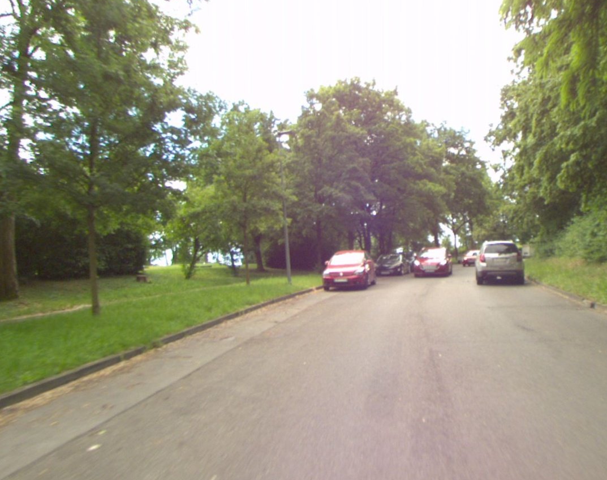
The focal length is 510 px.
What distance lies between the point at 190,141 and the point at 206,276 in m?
22.3

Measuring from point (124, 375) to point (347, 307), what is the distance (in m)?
8.11

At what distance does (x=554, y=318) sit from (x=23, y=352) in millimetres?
9801

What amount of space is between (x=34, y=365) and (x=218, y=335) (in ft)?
12.7

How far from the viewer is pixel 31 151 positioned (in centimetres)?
997

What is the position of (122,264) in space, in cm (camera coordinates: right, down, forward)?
(-909, 133, 2830)

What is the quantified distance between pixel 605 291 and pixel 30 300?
727 inches

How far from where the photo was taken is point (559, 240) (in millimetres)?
27655

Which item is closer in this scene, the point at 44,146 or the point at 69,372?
the point at 69,372

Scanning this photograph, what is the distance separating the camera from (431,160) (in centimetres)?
4249

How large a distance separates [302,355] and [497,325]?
432 centimetres

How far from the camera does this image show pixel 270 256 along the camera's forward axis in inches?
1804

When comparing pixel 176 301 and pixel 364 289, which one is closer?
pixel 176 301

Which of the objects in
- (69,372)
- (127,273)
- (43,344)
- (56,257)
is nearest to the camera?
(69,372)

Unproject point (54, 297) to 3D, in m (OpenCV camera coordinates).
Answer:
(-8.99, 2.16, 20.57)

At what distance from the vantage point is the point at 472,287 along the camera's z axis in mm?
19250

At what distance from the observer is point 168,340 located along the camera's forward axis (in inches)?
380

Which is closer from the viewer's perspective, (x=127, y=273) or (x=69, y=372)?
(x=69, y=372)

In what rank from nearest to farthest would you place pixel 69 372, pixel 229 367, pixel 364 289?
pixel 69 372 → pixel 229 367 → pixel 364 289

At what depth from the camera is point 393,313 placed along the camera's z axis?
1251 centimetres

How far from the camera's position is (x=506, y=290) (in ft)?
57.4

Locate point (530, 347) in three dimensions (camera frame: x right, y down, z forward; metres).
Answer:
(3.65, 1.71, 7.72)

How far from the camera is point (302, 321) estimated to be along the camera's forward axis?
40.2 ft
